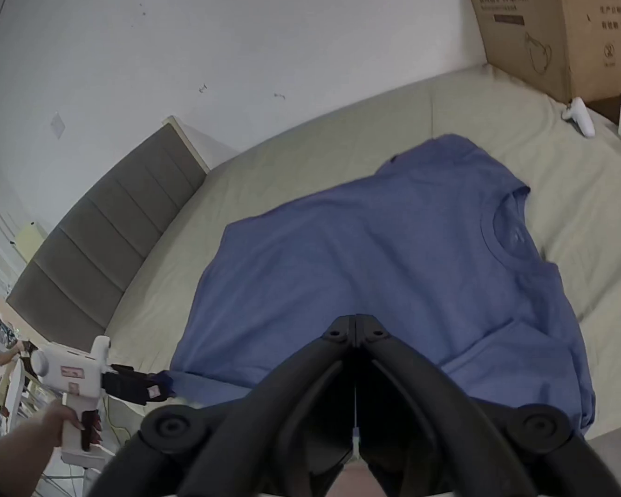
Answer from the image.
Q1. Distance of the point at <440, 113> from camera < 0.24 metres?
1) No
2) Yes
A1. 1

Q2. The point at <471, 353> vs the point at <240, 296>, which is nearer the lens?
1) the point at <240, 296>
2) the point at <471, 353>
A2. 2

Q3. What's the camera depth reading for the point at <311, 122>?
1) 0.765 metres
2) 0.544 metres
3) 1.076 metres
A3. 3

